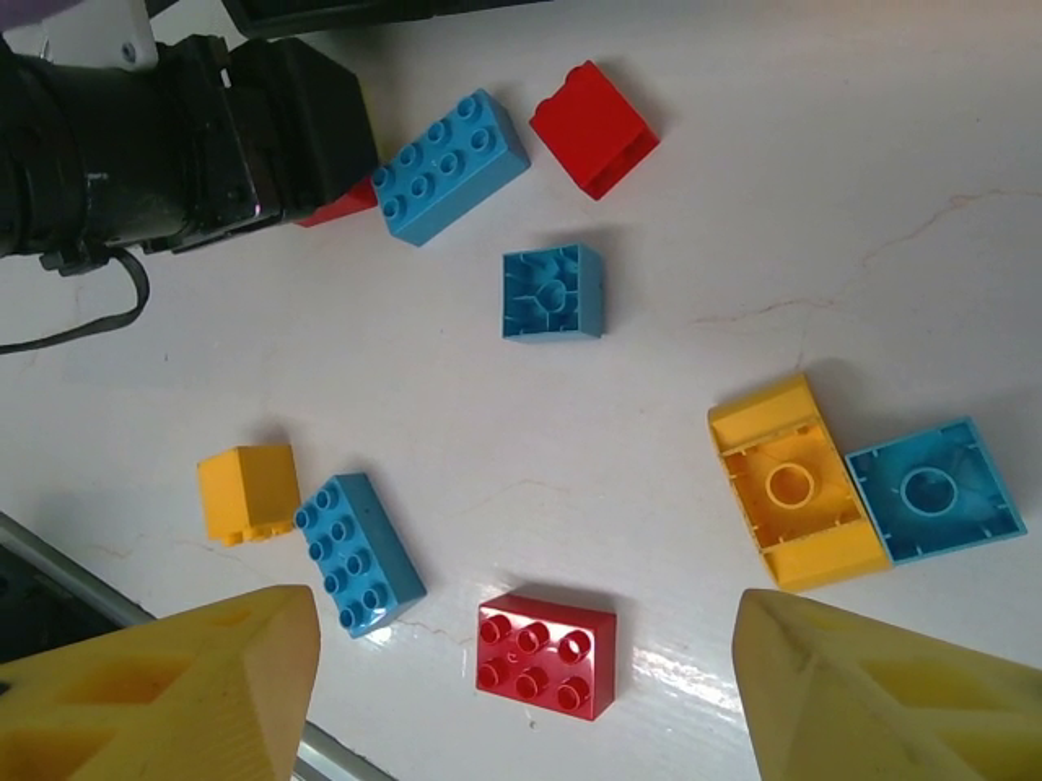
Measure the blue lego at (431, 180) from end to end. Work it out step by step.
Real span ~ 6.5 cm
Edge pixels: (384, 216), (511, 122)
Apparent span = sqrt((511 - 384)**2 + (216 - 122)**2) = 158 px
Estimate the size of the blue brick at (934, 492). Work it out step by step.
Real span ~ 3.2 cm
Edge pixels: (916, 433), (953, 551)
Apparent span = sqrt((953 - 916)**2 + (551 - 433)**2) = 124 px
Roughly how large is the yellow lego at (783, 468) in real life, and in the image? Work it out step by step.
Real span ~ 5.8 cm
Edge pixels: (750, 395), (835, 580)
Apparent span = sqrt((835 - 750)**2 + (580 - 395)**2) = 204 px
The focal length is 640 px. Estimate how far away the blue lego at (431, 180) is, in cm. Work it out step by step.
Distance from the camera = focal length * real span / apparent span = 640 * 6.5 / 158 = 26.3 cm
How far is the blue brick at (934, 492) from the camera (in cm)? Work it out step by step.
Distance from the camera = focal length * real span / apparent span = 640 * 3.2 / 124 = 16.5 cm
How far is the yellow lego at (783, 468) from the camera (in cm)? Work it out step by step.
Distance from the camera = focal length * real span / apparent span = 640 * 5.8 / 204 = 18.2 cm
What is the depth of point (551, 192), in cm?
25.5
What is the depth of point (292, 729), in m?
0.086
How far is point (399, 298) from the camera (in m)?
0.291
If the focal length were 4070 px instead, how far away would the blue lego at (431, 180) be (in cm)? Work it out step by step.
Distance from the camera = focal length * real span / apparent span = 4070 * 6.5 / 158 = 167.4 cm
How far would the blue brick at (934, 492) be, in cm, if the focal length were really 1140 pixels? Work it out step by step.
Distance from the camera = focal length * real span / apparent span = 1140 * 3.2 / 124 = 29.4 cm
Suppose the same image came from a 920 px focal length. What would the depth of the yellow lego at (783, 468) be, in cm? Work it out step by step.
Distance from the camera = focal length * real span / apparent span = 920 * 5.8 / 204 = 26.2 cm
